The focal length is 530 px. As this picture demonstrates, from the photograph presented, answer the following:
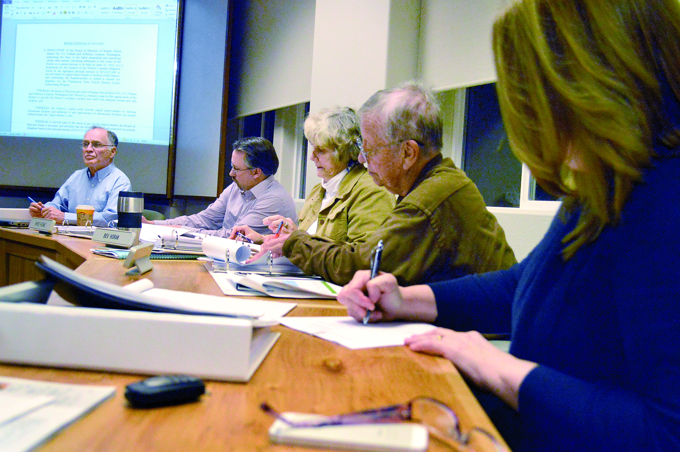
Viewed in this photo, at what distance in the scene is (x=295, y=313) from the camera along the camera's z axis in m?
1.04

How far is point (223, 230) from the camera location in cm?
318

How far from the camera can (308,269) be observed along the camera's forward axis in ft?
4.94

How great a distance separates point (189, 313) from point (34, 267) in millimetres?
227

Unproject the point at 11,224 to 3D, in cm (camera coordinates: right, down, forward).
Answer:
(-187, -1, 298)

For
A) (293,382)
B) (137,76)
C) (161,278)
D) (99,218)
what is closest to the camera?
(293,382)

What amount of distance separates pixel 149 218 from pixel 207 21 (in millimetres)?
1943

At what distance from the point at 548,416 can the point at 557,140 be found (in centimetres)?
36

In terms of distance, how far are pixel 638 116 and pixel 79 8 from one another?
518 centimetres

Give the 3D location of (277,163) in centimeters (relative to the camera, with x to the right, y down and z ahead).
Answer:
(-43, -43, 362)

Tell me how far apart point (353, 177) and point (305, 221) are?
476 mm

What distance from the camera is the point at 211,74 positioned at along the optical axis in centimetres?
464

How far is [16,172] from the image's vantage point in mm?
4718

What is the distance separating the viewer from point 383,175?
5.52ft

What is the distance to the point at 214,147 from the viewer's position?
468 centimetres

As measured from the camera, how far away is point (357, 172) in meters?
2.36

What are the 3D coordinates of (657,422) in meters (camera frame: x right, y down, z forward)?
(0.34, 0.21, 0.55)

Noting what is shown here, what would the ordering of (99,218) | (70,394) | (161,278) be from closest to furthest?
(70,394), (161,278), (99,218)

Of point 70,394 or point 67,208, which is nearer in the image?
point 70,394

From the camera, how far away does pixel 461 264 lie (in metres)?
1.38

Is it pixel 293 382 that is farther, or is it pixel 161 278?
pixel 161 278

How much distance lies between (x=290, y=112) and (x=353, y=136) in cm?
250

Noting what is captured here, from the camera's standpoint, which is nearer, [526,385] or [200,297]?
[526,385]
